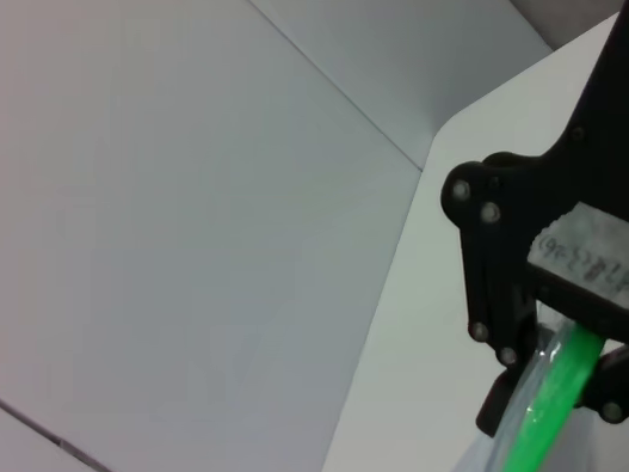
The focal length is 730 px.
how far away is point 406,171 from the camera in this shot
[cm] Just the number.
61.0
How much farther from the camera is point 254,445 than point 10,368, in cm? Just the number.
7.6
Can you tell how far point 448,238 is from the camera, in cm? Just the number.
52.9
